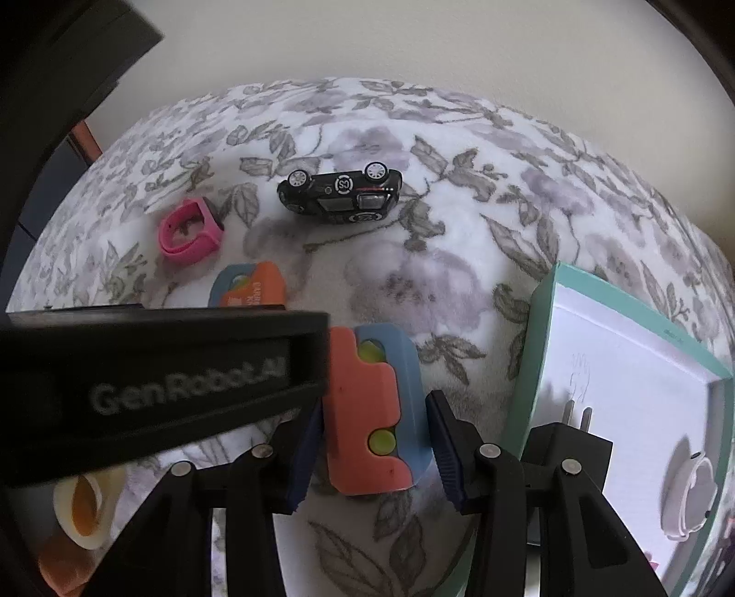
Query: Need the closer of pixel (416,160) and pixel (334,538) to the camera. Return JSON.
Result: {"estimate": "pixel (334,538)"}
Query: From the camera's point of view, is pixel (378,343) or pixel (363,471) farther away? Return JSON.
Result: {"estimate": "pixel (378,343)"}
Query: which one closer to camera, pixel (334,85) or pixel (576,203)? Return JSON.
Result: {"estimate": "pixel (576,203)"}
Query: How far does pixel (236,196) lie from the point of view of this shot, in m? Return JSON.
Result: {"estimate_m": 0.179}
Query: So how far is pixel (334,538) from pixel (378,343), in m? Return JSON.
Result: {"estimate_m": 0.093}
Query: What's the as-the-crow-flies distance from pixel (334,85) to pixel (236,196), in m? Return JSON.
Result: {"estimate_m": 0.234}
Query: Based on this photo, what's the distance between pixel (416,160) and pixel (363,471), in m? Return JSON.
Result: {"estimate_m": 0.204}
